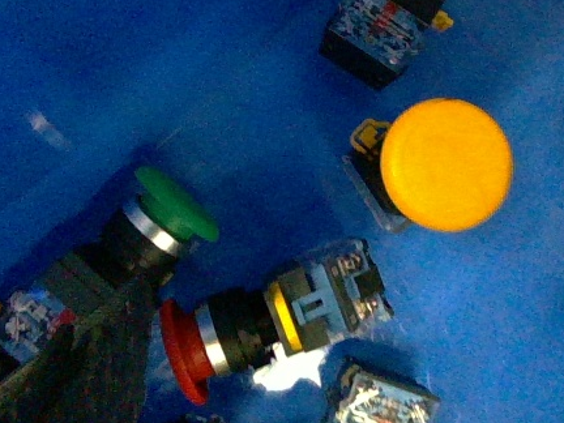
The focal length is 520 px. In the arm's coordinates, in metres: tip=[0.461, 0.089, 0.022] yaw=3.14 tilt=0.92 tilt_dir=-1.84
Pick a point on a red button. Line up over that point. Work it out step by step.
Red button: pixel (233, 334)
Going straight down, the gripper lands at: (246, 319)
Offset right in the image ~ -0.004 m
Offset up in the image ~ -0.005 m
Image right, in the arm's axes = (cos(yaw), sin(yaw)) = (cos(3.14), sin(3.14)) = (-1.000, 0.002)
Image up, in the arm's axes = (-sin(yaw), cos(yaw)) = (-0.002, -1.000)
Move = offset right * image right + offset up * image up = -0.004 * (-1.000, 0.002) + (-0.005) * (-0.002, -1.000) = (0.004, 0.005) m
Goal = tip + move = (0.461, 0.089) + (0.004, 0.005) = (0.465, 0.094) m
Distance to move = sqrt(0.004**2 + 0.005**2) = 0.006 m
Lined up before the move (within 0.02 m)? 0.006 < 0.02, so yes
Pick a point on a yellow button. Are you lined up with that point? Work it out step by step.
Yellow button: pixel (445, 163)
Going straight down, the gripper lands at: (246, 319)
Offset right in the image ~ 0.037 m
Offset up in the image ~ 0.038 m
Image right, in the arm's axes = (cos(yaw), sin(yaw)) = (cos(3.14), sin(3.14)) = (-1.000, 0.002)
Image up, in the arm's axes = (-sin(yaw), cos(yaw)) = (-0.002, -1.000)
Move = offset right * image right + offset up * image up = 0.037 * (-1.000, 0.002) + 0.038 * (-0.002, -1.000) = (-0.037, -0.038) m
Goal = tip + move = (0.461, 0.089) + (-0.037, -0.038) = (0.424, 0.051) m
Distance to move = sqrt((-0.037)**2 + (-0.038)**2) = 0.053 m
Lined up (within 0.02 m)? 0.053 >= 0.02, so no
